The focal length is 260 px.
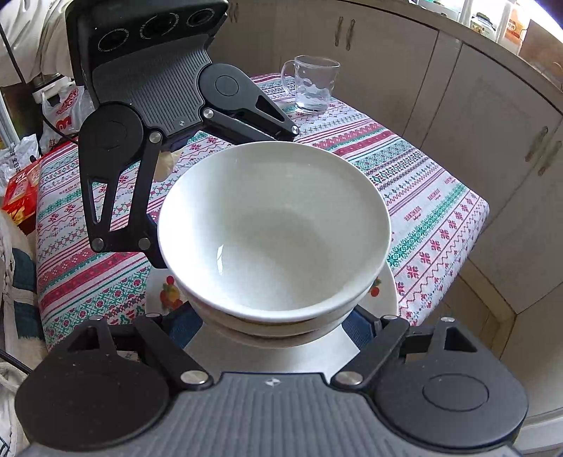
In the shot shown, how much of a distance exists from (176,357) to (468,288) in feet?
3.860

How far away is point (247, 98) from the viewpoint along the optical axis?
168 millimetres

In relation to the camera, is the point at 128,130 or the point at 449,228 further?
the point at 449,228

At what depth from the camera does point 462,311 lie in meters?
0.808

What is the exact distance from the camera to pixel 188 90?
0.144 metres

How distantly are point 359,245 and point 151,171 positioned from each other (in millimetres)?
122

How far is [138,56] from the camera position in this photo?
113 mm

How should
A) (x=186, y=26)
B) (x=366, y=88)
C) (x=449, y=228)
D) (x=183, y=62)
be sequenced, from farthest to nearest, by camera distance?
(x=366, y=88)
(x=449, y=228)
(x=183, y=62)
(x=186, y=26)

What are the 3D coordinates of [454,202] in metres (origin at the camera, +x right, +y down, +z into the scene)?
(0.267, -0.059, 0.317)

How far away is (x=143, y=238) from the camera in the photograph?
5.37 inches

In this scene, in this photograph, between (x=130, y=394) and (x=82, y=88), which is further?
(x=82, y=88)

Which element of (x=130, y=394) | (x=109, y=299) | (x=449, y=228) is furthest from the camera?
(x=449, y=228)

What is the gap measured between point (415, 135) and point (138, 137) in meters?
0.968

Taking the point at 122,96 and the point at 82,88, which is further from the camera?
the point at 82,88

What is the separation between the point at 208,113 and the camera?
0.153m

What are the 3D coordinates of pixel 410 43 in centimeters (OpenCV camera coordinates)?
(46.4, -67.4, 60.3)

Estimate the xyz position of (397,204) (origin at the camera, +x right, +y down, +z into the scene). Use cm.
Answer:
(15.7, -4.8, 30.4)

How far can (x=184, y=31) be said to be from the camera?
0.376 ft

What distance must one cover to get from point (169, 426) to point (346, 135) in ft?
1.437

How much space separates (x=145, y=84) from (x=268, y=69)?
1.390 m

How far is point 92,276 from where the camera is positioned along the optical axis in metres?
0.217

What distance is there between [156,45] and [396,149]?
1.273 feet

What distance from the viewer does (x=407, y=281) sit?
0.778 ft
